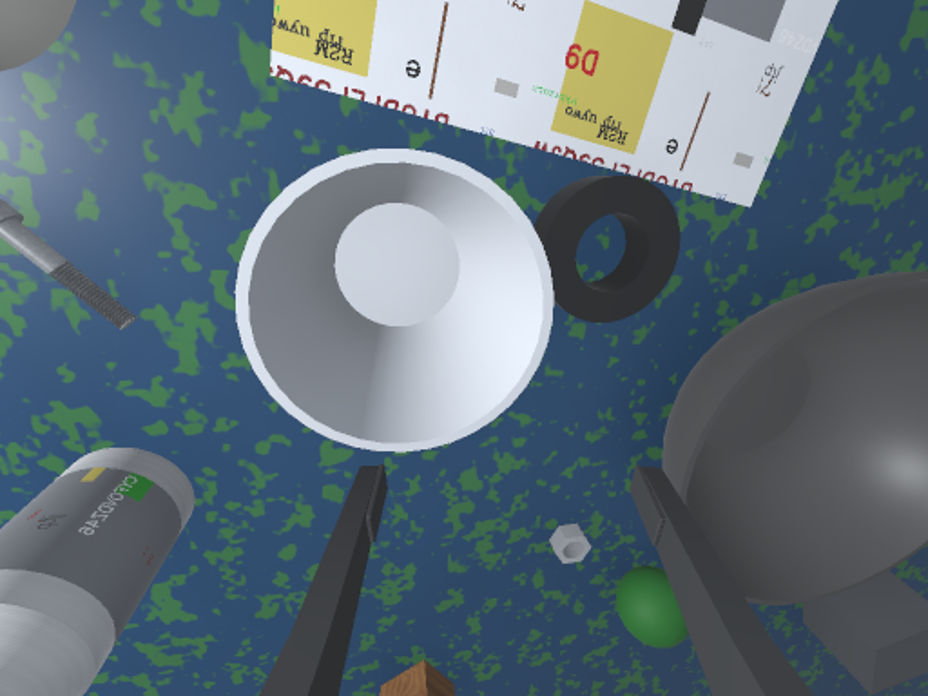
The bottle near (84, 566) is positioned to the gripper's left.
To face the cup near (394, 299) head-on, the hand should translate 45 millimetres to the left and 24 millimetres up.
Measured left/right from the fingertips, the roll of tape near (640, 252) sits 61 millimetres to the right.
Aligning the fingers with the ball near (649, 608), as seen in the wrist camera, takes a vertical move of 151 millimetres down.
